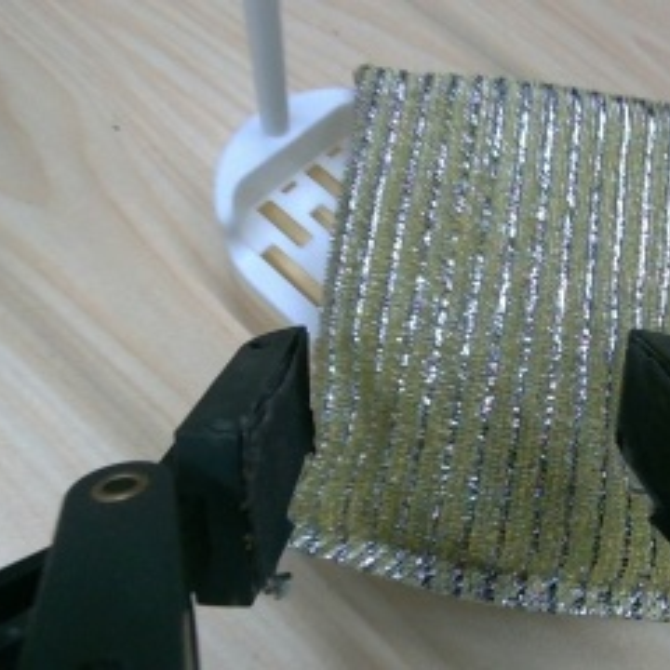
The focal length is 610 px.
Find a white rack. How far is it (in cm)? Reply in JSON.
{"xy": [272, 177], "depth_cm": 16.3}
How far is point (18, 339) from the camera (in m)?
0.158
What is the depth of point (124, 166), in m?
0.180
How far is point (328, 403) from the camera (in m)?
0.122
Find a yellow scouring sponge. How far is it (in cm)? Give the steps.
Position in the image: (506, 305)
Opposite edges: (487, 600), (564, 86)
Apparent span = sqrt((564 - 487)**2 + (600 - 86)**2) = 520 px
True span ~ 11.6 cm
Distance from the camera = focal length * true span / apparent span = 610 * 11.6 / 520 = 13.6 cm
